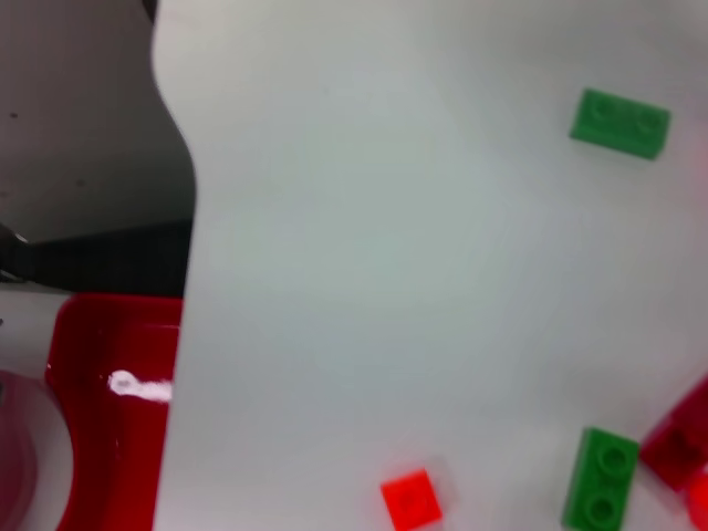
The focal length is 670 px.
The 3D distance between pixel (69, 304) and pixel (462, 457) comes to 0.554m.
Between pixel (332, 511) and pixel (186, 120), the one lying at greater depth is pixel (186, 120).
Pixel (367, 403) lies at roughly 0.223m from the camera.
The 3D distance between pixel (332, 511) and pixel (323, 185) comes to 0.113m.
In this image, the depth of pixel (323, 185) is roughly 0.246m.
The range from the camera to pixel (462, 457) is 0.218m.
The distance from the camera to pixel (304, 387) is 0.226m.
Relative to the camera, pixel (69, 304) sits at a depth of 0.668m.
